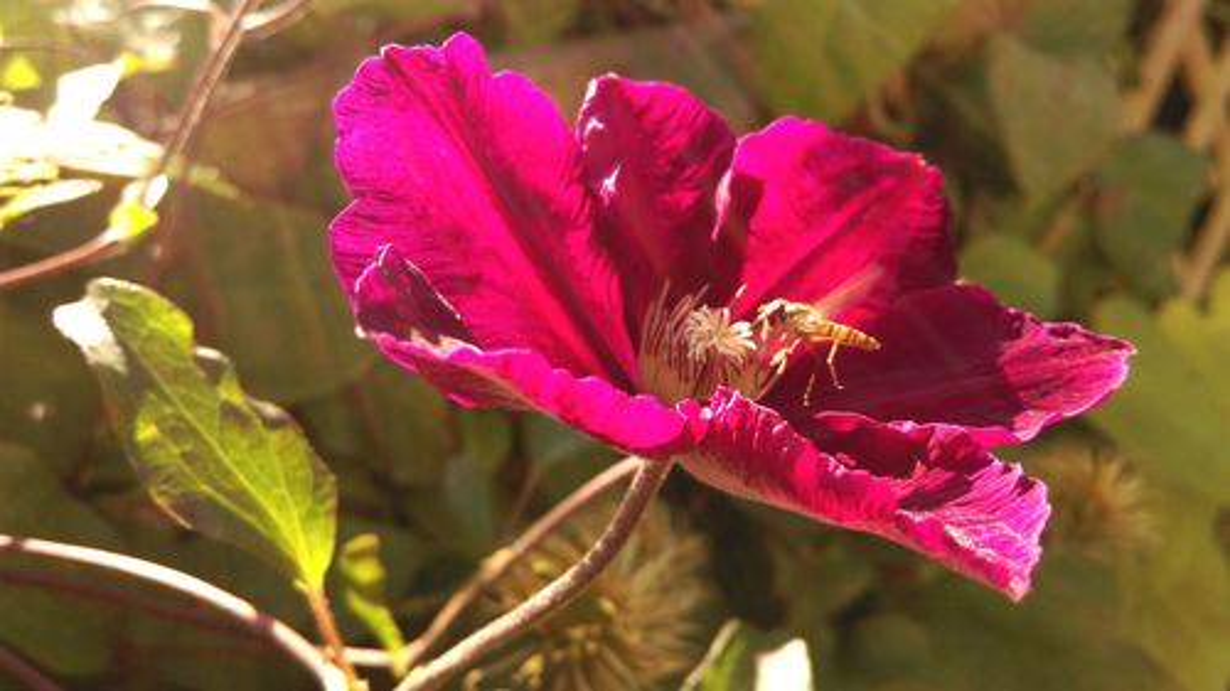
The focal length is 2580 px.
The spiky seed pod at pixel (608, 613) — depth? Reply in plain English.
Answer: It's roughly 43.5 cm from the lens.
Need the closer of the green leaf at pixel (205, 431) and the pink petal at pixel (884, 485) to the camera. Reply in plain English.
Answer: Going with the pink petal.
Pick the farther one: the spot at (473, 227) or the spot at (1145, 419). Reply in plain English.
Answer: I'd go with the spot at (1145, 419).
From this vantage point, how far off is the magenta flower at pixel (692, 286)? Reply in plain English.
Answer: Its depth is about 38.3 cm.
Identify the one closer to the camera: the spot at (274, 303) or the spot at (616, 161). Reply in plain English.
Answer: The spot at (616, 161) is closest.
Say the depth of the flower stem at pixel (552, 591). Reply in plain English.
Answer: 34.4 cm, roughly.
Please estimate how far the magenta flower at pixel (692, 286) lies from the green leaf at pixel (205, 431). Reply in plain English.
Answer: The distance is about 7.5 cm.
